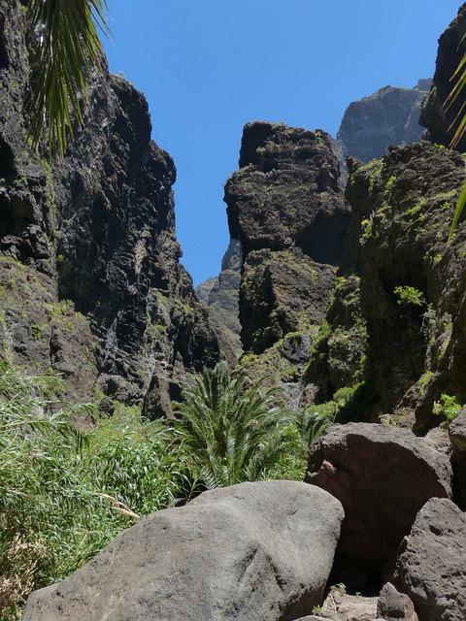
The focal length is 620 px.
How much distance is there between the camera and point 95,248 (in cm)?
4919

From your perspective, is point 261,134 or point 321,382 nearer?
point 321,382

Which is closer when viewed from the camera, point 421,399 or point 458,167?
point 421,399

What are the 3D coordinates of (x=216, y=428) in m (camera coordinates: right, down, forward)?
(-0.43, 3.14, 16.52)

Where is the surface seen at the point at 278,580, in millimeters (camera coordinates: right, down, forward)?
(277, 1657, 3805)

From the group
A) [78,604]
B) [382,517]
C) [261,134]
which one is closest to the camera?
[78,604]

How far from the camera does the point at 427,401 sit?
8.77 m

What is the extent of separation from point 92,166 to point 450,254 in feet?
134

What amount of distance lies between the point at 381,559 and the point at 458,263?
7512 mm

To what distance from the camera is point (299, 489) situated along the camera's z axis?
479cm

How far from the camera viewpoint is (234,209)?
164ft

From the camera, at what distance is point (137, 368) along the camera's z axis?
2101 inches

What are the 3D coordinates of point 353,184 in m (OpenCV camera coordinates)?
(5.46, -5.67, 28.02)

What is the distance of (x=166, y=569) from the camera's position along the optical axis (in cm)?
352

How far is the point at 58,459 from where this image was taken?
25.7ft

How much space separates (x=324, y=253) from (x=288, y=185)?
6.74m

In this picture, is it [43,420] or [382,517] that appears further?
[43,420]

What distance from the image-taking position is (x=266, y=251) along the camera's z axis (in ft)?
153

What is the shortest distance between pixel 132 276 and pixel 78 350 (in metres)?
26.0

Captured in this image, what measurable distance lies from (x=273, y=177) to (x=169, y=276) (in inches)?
689

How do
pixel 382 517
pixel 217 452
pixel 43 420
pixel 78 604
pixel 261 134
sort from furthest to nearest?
pixel 261 134 > pixel 217 452 > pixel 43 420 > pixel 382 517 > pixel 78 604

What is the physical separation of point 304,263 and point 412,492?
4134cm

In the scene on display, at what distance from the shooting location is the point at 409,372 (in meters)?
16.2
